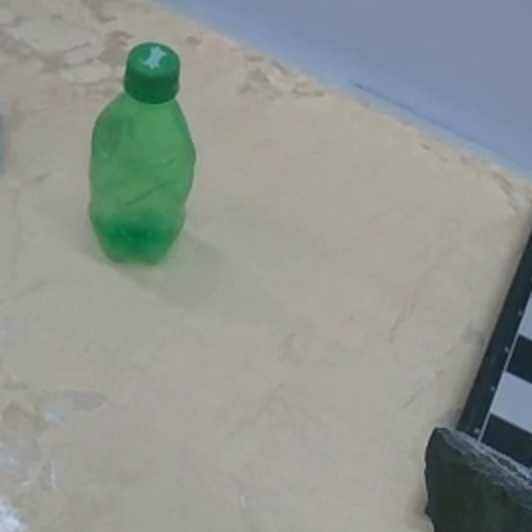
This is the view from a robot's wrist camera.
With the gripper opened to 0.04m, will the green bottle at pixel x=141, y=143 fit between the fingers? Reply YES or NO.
NO
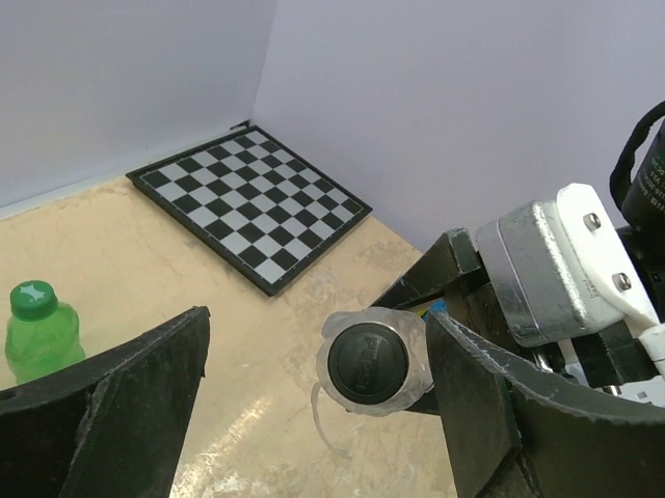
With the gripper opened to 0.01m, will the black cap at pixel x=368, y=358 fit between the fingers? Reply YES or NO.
NO
